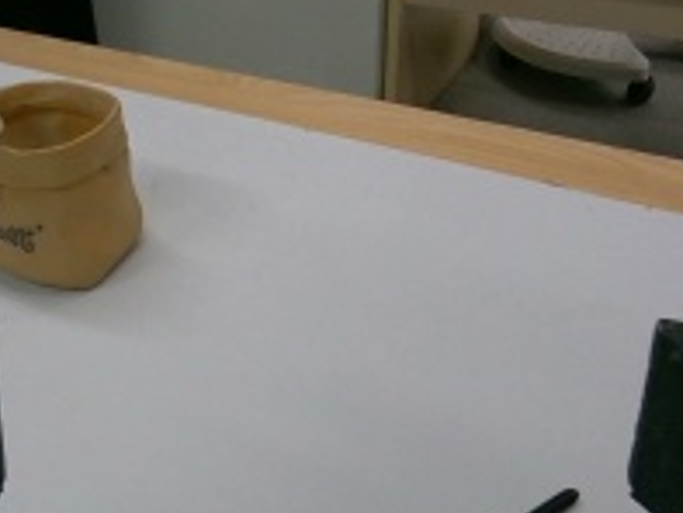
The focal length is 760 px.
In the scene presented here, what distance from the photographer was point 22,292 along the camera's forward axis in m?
0.350

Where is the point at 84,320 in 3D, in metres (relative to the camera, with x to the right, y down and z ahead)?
(-0.118, 0.029, 0.334)

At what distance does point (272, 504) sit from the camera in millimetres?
259

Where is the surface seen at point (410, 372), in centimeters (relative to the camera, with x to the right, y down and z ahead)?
(2.8, 4.8, 31.3)

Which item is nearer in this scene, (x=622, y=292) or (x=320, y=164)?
(x=622, y=292)

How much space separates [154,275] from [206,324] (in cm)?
4.6

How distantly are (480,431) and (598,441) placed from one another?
0.042 metres

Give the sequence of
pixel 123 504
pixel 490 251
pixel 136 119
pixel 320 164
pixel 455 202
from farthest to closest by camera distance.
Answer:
pixel 136 119 → pixel 320 164 → pixel 455 202 → pixel 490 251 → pixel 123 504

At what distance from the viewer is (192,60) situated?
1.734 meters

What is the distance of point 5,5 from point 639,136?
1392 millimetres

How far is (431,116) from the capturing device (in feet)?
1.778

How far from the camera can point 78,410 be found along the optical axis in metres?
0.290

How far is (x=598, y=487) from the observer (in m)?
0.271

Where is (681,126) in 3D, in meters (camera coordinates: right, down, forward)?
(0.752, -0.287, 1.811)

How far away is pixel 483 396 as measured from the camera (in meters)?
0.304

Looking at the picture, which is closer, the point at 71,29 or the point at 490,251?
the point at 490,251

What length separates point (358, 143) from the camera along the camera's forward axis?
470mm

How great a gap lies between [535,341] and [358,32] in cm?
134.0

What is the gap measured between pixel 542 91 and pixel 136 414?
1.825 meters

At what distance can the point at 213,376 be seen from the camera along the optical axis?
30.8cm

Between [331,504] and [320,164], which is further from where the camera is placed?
[320,164]

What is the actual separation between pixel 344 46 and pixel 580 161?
1.182 metres

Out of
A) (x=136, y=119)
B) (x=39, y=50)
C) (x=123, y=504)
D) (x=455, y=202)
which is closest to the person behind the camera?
(x=123, y=504)
